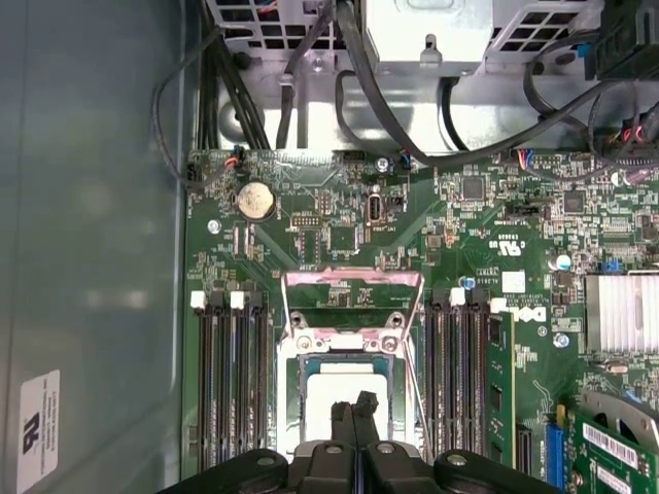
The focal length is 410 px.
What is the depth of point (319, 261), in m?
0.232
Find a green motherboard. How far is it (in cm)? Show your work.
Position in the image: (490, 247)
Edge pixels: (185, 313), (584, 315)
Size in the image = sqrt((584 - 185)^2 + (315 - 313)^2) = 399 px
Actual size ≈ 22.7 cm
Depth = focal length * actual size / size in the image = 410 * 22.7 / 399 = 23.3 cm
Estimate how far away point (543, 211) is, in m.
0.234
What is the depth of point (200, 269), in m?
0.231
